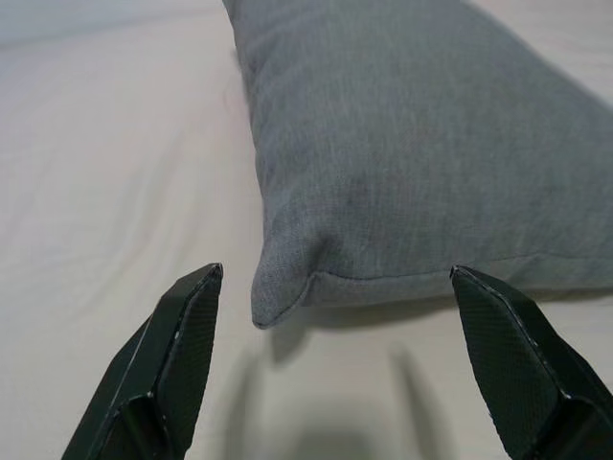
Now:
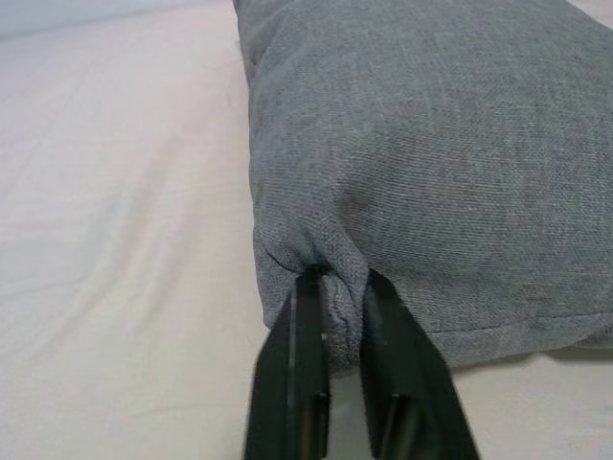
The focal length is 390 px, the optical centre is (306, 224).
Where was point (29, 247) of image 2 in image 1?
[65, 228]
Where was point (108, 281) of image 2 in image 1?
[135, 251]
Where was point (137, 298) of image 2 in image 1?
[160, 263]
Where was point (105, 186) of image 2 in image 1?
[125, 177]
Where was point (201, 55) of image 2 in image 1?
[201, 62]
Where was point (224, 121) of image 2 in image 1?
[224, 121]
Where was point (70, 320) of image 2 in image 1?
[107, 282]
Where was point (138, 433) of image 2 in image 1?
hidden
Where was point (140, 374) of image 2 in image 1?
hidden
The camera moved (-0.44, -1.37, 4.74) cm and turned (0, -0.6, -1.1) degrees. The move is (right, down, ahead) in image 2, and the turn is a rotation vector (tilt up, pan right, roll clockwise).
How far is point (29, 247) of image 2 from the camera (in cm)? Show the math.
Same point in image 1: (65, 228)
Lens distortion: small
Without the rotation = (65, 228) rotated by (0, 0.6, 1.1) degrees = (71, 223)
Parallax in x = 71 - 29 = 42 px
Pixels from centre = 71 - 306 = -235 px
Depth = (focal length × move right - pixels from centre × move ahead) / parallax = (390 × (-0.44) - (-235) × 4.74) / 42 = (-171.6 - (-1113.9)) / 42 = 942.3 / 42 = 22.4 cm
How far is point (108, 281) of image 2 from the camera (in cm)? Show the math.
Same point in image 1: (135, 251)
Lens distortion: small
Without the rotation = (135, 251) rotated by (0, 0.6, 1.1) degrees = (139, 248)
Parallax in y = 248 - 281 = -33 px
Pixels from centre = 248 - 224 = 24 px
Depth = (focal length × move down - pixels from centre × move ahead) / parallax = (390 × (-1.37) - 24 × 4.74) / (-33) = (-534.3 - 113.76) / (-33) = -648.06 / (-33) = 19.6 cm
